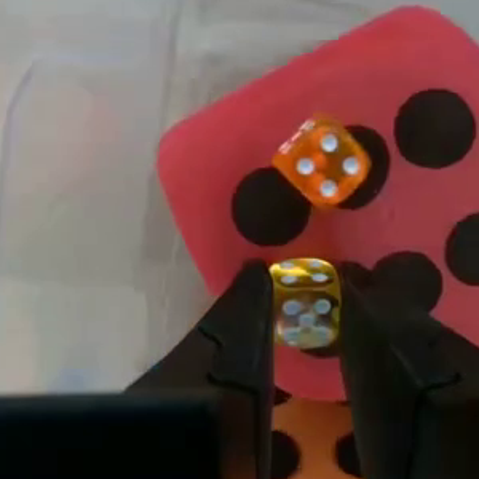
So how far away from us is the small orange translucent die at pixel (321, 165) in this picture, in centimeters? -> about 11 cm
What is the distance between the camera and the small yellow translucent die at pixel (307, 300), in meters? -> about 0.10 m
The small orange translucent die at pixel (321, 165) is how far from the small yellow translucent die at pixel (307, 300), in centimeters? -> about 3 cm
